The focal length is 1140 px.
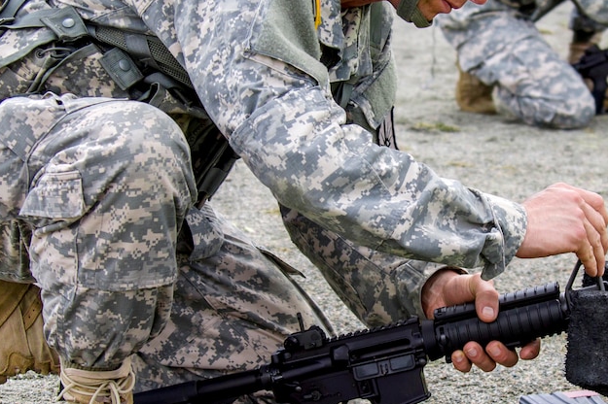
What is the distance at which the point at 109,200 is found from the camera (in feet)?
7.82

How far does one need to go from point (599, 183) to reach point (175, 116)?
9.80 ft

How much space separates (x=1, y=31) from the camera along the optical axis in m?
2.73

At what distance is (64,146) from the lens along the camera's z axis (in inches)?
96.2

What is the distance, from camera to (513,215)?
7.88ft

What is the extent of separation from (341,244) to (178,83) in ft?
2.23

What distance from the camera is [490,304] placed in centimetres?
255

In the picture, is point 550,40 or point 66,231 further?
point 550,40

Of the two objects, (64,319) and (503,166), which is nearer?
(64,319)

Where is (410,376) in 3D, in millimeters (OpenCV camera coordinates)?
(246, 404, 2658)

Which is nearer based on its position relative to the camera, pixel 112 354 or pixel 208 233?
pixel 112 354

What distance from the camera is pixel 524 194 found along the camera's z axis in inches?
195

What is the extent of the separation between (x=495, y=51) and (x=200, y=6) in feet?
14.3

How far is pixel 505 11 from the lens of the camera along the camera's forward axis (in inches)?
259

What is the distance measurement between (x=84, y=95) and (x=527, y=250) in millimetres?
1088

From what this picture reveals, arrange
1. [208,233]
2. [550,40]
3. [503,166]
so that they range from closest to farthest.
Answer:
[208,233]
[503,166]
[550,40]

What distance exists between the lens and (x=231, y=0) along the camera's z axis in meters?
2.28

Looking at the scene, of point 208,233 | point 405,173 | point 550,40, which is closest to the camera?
point 405,173

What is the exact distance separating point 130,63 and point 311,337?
772 mm

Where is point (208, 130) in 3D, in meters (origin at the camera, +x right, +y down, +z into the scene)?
(-0.24, -0.18, 2.88)

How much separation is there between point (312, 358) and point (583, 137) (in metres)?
3.82

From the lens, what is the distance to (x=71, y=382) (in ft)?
8.58

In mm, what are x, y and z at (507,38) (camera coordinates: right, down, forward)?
(1171, -944, 6504)
